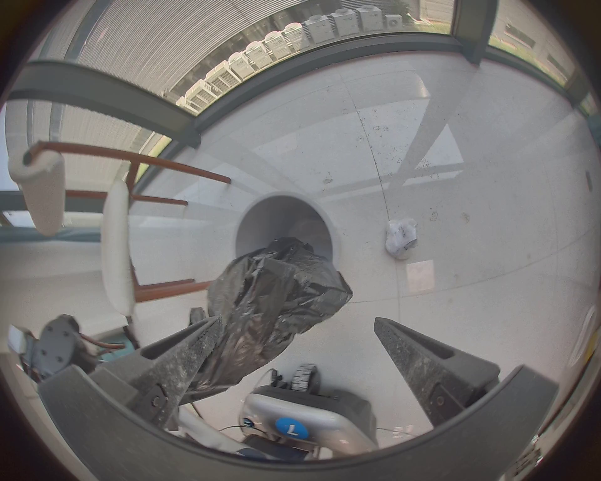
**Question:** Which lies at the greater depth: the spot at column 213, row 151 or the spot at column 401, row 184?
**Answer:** spot at column 213, row 151

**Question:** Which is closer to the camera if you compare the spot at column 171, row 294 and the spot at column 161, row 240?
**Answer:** spot at column 171, row 294

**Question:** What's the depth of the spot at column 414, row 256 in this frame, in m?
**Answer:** 0.423

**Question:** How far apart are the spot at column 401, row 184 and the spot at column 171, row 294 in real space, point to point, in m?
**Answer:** 0.752

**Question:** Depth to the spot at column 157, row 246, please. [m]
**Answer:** 0.968

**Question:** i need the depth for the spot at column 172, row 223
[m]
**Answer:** 0.868

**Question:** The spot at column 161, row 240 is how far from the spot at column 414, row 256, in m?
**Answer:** 1.402

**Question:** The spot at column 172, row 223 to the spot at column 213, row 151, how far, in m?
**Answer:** 0.525

